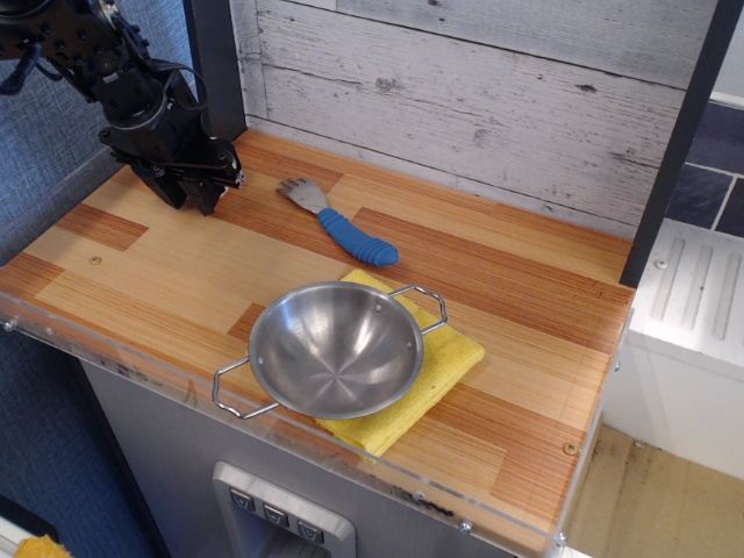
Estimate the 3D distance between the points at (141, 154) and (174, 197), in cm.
6.2
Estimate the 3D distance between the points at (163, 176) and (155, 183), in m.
0.010
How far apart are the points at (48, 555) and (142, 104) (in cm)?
26.6
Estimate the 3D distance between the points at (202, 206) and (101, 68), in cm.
13.2
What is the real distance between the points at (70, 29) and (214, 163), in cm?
13.9
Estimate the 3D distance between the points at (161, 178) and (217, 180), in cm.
5.0
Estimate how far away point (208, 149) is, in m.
0.470
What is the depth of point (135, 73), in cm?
40.5
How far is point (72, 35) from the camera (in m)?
0.346
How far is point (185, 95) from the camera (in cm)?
46.2
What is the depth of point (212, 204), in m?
0.508
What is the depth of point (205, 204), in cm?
50.7
